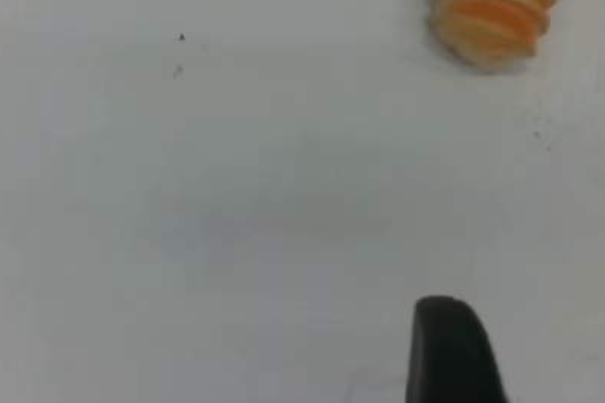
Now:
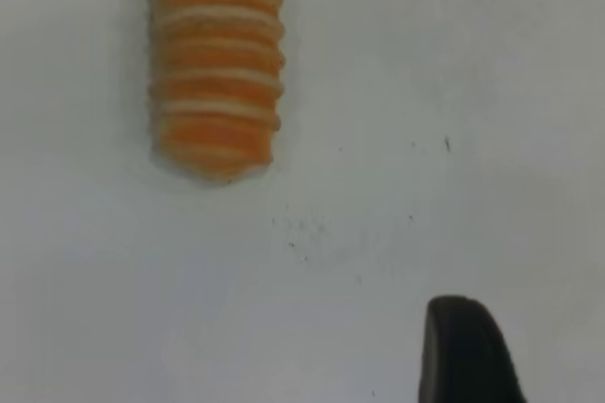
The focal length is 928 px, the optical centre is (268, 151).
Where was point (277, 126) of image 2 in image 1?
[545, 30]
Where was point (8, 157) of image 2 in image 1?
[306, 22]
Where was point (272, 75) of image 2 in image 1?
out of view
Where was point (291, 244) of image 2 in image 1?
[536, 134]
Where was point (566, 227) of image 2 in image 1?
out of view
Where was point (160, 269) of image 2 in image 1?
[415, 130]
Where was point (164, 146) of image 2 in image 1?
[444, 19]
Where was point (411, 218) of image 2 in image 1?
out of view
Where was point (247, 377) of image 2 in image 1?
[477, 229]
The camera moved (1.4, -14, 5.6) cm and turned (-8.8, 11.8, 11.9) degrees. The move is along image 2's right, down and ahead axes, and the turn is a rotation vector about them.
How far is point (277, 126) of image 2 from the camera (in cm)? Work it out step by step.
Same point in image 1: (545, 30)
Lens distortion: small
Corrected for the turn = (545, 30) rotated by (8.8, -11.8, -11.9) degrees = (308, -147)
Disparity in y = -147 − 126 = -273 px
Pixels from centre = -147 − 151 = -298 px
Depth = (focal length × move down − pixels from centre × move ahead) / disparity = (928 × (-14) − (-298) × 5.6) / (-273) = (-12992 − (-1668.8)) / (-273) = -11323.2 / (-273) = 41.5 cm
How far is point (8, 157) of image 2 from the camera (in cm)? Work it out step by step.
Same point in image 1: (306, 22)
Lens distortion: small
Corrected for the turn = (306, 22) rotated by (8.8, -11.8, -11.9) degrees = (68, -115)
Disparity in y = -115 − 157 = -272 px
Pixels from centre = -115 − 151 = -266 px
Depth = (focal length × move down − pixels from centre × move ahead) / disparity = (928 × (-14) − (-266) × 5.6) / (-272) = (-12992 − (-1489.6)) / (-272) = -11502.4 / (-272) = 42.3 cm
